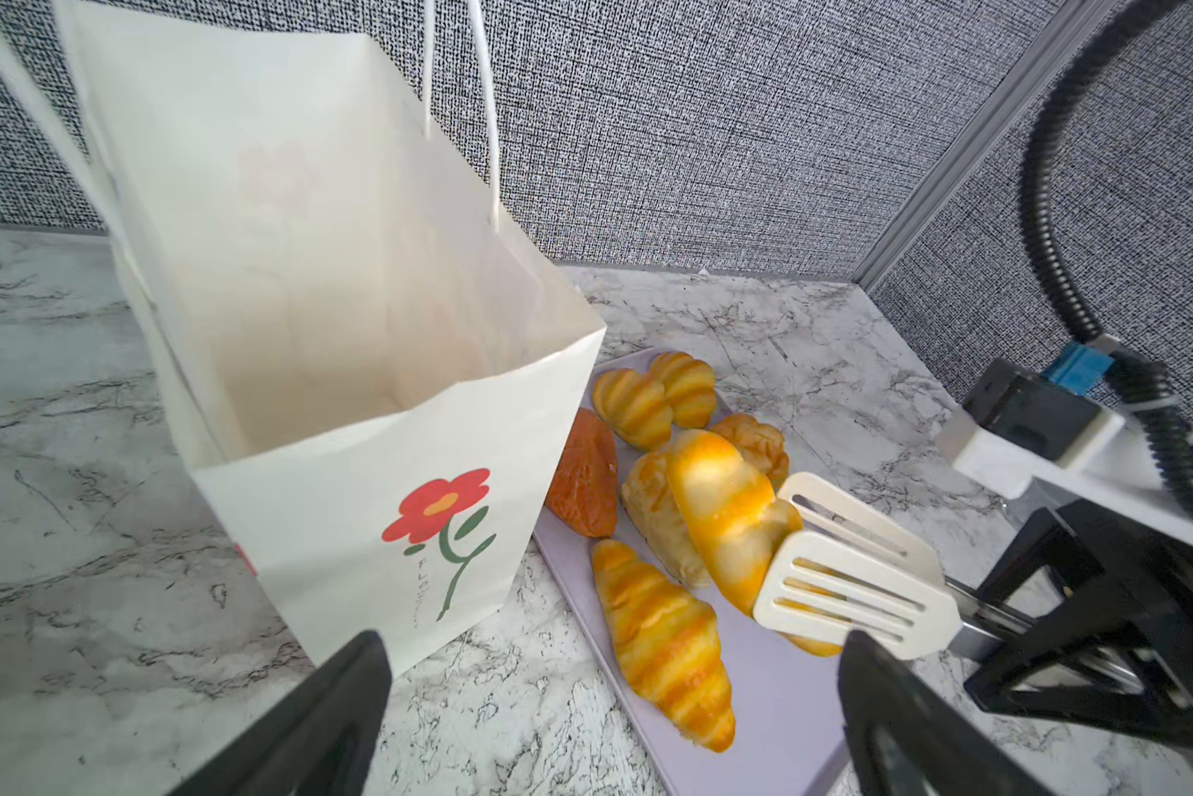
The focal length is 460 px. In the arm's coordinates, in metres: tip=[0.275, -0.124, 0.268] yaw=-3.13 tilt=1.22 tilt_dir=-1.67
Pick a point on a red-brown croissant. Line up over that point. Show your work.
Red-brown croissant: pixel (583, 485)
Going straight down, the gripper lands at: (477, 780)
Offset right in the image ≈ 0.051 m
Offset up in the image ≈ 0.178 m
Image right, in the arm's axes = (cos(yaw), sin(yaw)) = (cos(-3.13), sin(-3.13)) = (-1.000, -0.012)
Image up, in the arm's axes = (-sin(yaw), cos(yaw)) = (0.012, -1.000)
Move = offset right · image right + offset up · image up = 0.051 · (-1.000, -0.012) + 0.178 · (0.012, -1.000) = (-0.049, -0.179) m
Target = tip + move = (0.275, -0.124) + (-0.049, -0.179) = (0.226, -0.303) m
Length of the move = √((-0.049)² + (-0.179)²) = 0.186 m
Already lined up (within 0.02 m)? 0.186 ≥ 0.02, so no
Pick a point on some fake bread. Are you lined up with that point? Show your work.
Fake bread: pixel (665, 642)
Going straight down, the gripper lands at: (477, 780)
Offset right in the image ≈ 0.111 m
Offset up in the image ≈ 0.069 m
Image right, in the arm's axes = (cos(yaw), sin(yaw)) = (cos(-3.13), sin(-3.13)) = (-1.000, -0.012)
Image up, in the arm's axes = (-sin(yaw), cos(yaw)) = (0.012, -1.000)
Move = offset right · image right + offset up · image up = 0.111 · (-1.000, -0.012) + 0.069 · (0.012, -1.000) = (-0.110, -0.070) m
Target = tip + move = (0.275, -0.124) + (-0.110, -0.070) = (0.165, -0.194) m
Length of the move = √((-0.110)² + (-0.070)²) = 0.130 m
Lined up (within 0.02 m)? 0.130 ≥ 0.02, so no
